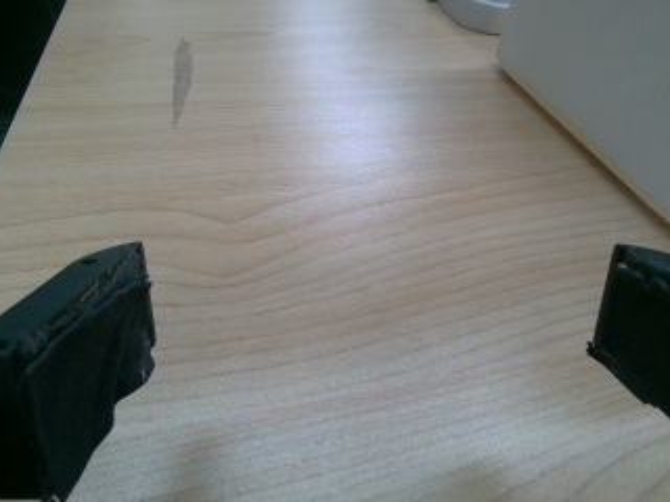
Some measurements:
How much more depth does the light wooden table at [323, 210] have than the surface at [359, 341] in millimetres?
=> 36 mm.
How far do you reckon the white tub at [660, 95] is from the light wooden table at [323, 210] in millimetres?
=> 128 mm.
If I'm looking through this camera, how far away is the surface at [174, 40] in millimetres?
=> 251 mm.
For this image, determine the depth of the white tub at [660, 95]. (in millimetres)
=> 164 mm.
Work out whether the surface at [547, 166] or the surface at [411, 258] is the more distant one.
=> The surface at [547, 166].
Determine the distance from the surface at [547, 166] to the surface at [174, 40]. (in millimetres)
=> 205 mm.
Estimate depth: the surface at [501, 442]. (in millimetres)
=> 114 mm.
